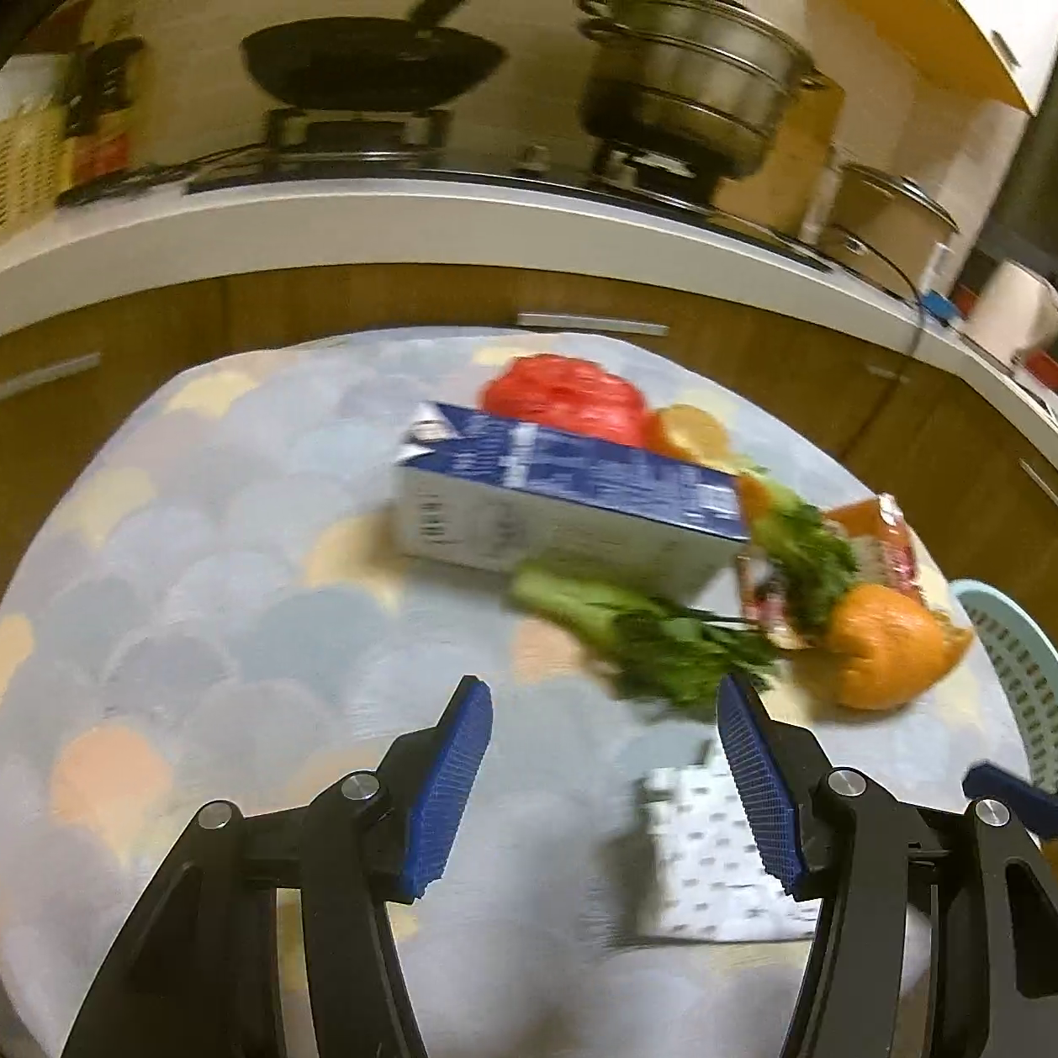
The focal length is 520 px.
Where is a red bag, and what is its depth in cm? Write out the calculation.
Location: (565, 396)
Edges: (499, 377), (648, 412)
Apparent size = sqrt((648 - 499)^2 + (412 - 377)^2) = 153 px
True size: about 7.6 cm
Distance from the camera = focal length * true size / apparent size = 520 * 7.6 / 153 = 25.8 cm
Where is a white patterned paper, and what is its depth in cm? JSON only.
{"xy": [708, 859], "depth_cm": 15.8}
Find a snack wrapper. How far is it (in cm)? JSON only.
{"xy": [876, 539], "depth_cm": 25.0}
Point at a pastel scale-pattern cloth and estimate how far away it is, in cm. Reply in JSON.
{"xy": [187, 632], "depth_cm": 14.5}
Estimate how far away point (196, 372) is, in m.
0.219
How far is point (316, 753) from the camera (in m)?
0.140
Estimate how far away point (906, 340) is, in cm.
59.8
